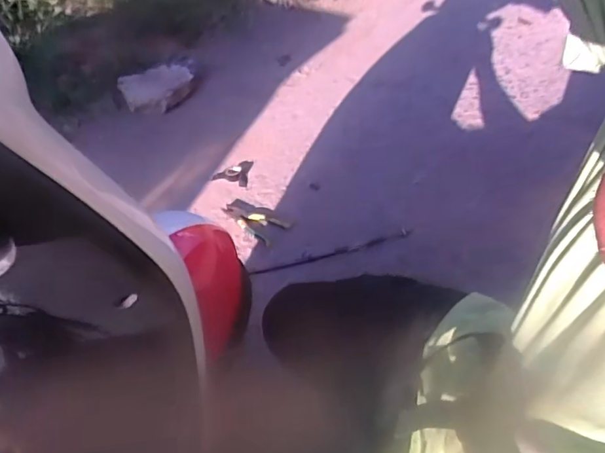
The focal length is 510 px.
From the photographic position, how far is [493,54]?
6.152 ft

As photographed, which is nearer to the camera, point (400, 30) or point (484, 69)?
point (484, 69)

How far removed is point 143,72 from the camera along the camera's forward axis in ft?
5.739

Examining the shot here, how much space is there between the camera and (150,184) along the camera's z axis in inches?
66.57

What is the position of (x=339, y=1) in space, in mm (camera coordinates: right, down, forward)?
(170, -1036, 2343)

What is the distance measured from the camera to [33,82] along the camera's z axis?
165.2 centimetres

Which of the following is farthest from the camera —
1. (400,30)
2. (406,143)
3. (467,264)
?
(400,30)

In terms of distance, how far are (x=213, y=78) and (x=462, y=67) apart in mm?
903

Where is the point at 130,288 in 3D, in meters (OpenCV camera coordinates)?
(-0.144, 0.052, 0.425)

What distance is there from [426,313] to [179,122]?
130.0 centimetres

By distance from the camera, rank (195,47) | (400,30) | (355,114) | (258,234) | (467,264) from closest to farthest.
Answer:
(467,264) < (258,234) < (355,114) < (195,47) < (400,30)

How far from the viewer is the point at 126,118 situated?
1660 millimetres

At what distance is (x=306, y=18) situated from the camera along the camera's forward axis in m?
2.234

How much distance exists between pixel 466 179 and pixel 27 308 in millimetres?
1172

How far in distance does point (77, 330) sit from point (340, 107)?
1.398 metres

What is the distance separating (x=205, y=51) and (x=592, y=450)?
1.901 metres

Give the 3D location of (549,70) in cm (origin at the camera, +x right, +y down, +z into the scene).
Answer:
(83.4, -52.9, 172.1)

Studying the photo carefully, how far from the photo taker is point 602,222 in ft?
0.439

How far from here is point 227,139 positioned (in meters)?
1.853

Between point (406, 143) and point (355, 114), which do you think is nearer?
point (406, 143)

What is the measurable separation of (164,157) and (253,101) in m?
0.406

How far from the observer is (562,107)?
4.979 ft

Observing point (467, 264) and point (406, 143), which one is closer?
point (467, 264)
